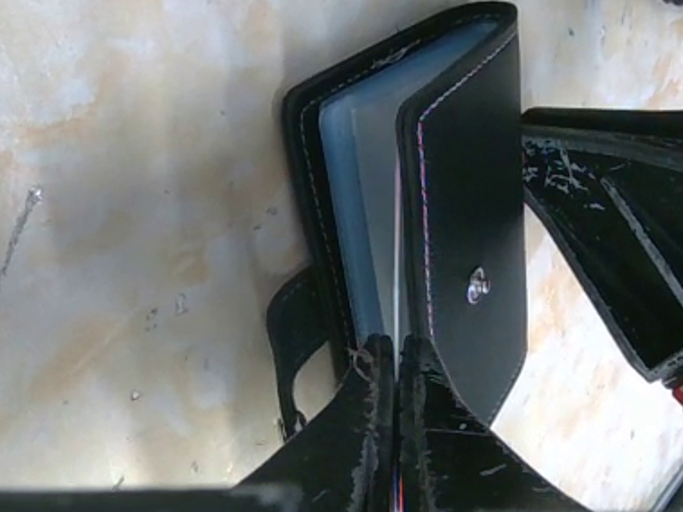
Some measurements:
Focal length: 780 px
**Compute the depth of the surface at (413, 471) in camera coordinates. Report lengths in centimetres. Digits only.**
8.4

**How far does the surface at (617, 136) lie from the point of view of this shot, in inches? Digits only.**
7.8

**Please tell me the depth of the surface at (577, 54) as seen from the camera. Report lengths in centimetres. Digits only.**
26.1

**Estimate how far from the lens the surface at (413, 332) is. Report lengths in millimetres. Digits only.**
161

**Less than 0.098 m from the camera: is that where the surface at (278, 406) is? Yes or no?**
no

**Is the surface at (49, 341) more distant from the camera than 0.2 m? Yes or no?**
no

